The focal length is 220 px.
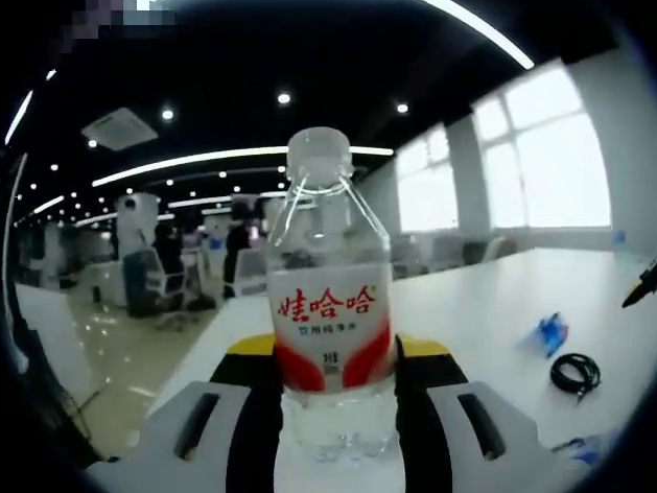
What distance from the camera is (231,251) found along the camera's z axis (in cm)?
207.3

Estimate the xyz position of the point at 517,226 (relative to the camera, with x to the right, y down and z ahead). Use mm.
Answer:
(2173, -220, 1858)

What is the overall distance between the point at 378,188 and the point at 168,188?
5.37 meters

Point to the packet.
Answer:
(553, 332)

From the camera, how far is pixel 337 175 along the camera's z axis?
0.09 m

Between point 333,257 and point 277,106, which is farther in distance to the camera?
point 277,106

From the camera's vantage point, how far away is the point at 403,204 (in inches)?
172.34

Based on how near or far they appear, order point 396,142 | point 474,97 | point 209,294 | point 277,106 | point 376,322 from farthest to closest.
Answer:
point 396,142
point 209,294
point 277,106
point 474,97
point 376,322

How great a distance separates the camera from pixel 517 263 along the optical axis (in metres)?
0.96

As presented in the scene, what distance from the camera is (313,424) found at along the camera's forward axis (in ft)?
0.73

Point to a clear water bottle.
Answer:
(330, 299)

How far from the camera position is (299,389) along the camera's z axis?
7.8cm

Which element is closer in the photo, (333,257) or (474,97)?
(333,257)

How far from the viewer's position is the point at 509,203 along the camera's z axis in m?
1.95

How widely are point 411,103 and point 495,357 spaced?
3.66 metres

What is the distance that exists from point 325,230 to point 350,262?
1.5cm

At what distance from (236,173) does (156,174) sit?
209.8 cm

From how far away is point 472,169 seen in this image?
2.45m

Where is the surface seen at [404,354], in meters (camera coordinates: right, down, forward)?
(0.032, 0.046, 0.082)
